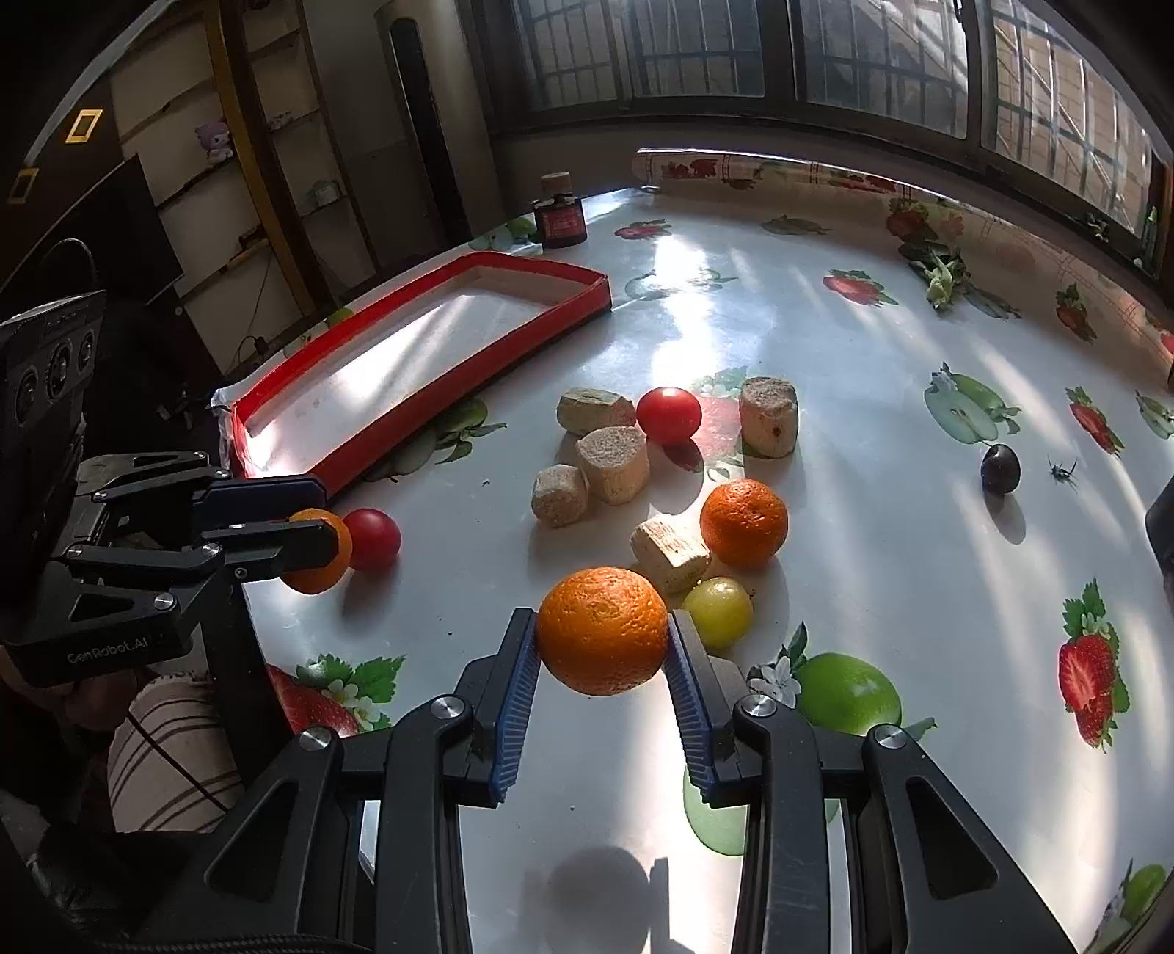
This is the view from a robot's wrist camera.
### Which way should the camera pan to push the tray at (332,409) out of the frame as quickly as possible: left or right?
right

### Is it false that the tray at (332,409) sits left of the photo's centre?
no

